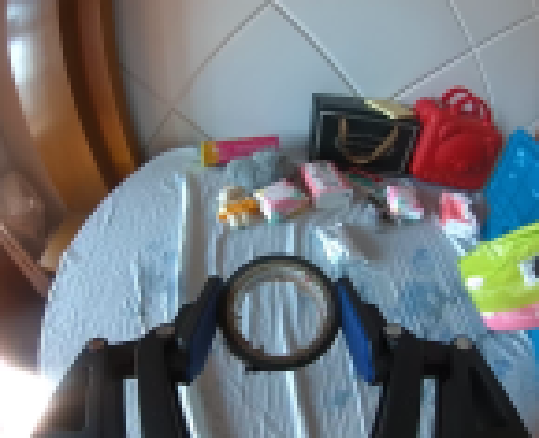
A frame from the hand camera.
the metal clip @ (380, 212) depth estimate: 51.5 centimeters
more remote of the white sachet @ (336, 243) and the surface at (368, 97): the surface at (368, 97)
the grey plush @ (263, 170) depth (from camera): 55.9 centimeters
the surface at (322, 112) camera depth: 53.4 centimeters
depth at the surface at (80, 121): 52.0 centimeters
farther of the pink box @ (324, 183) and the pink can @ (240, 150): the pink can
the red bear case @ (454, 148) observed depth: 49.7 centimeters
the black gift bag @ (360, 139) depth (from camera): 57.3 centimeters
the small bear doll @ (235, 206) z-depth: 50.9 centimeters
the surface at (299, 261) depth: 11.6 centimeters
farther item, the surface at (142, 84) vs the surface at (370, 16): the surface at (142, 84)
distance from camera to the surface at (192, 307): 8.9 centimeters
